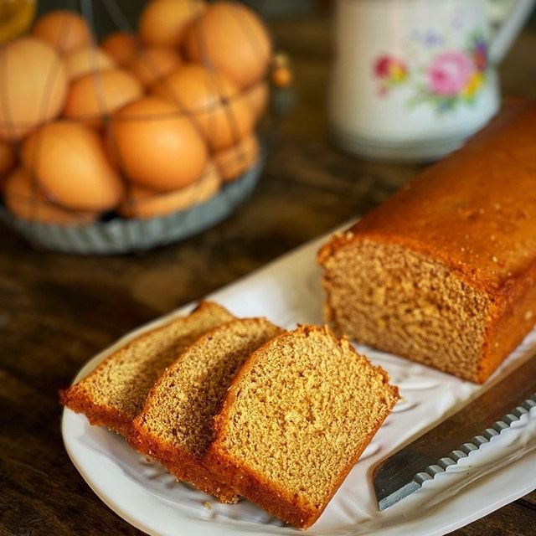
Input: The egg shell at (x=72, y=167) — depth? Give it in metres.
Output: roughly 0.582 metres
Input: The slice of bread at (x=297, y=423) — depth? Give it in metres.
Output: roughly 0.469 metres
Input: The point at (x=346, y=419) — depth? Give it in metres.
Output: roughly 0.478 metres
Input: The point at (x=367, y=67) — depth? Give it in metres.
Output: roughly 0.682 metres
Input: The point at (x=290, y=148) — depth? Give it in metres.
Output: roughly 0.763 metres
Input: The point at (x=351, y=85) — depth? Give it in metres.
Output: roughly 0.695 metres
